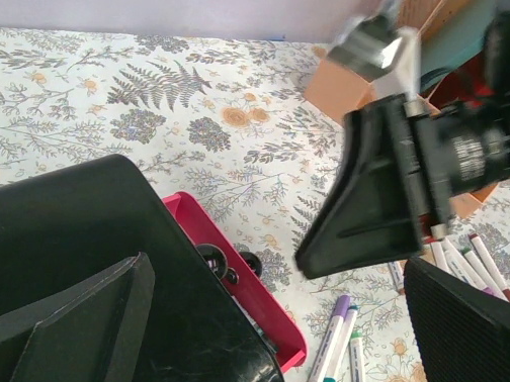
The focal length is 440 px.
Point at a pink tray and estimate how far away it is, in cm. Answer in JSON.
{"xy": [259, 303], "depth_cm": 35.1}
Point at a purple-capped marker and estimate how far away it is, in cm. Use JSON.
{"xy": [331, 338], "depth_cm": 45.6}
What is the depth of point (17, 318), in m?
0.089
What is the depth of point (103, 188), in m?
0.255
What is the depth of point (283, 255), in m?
0.509
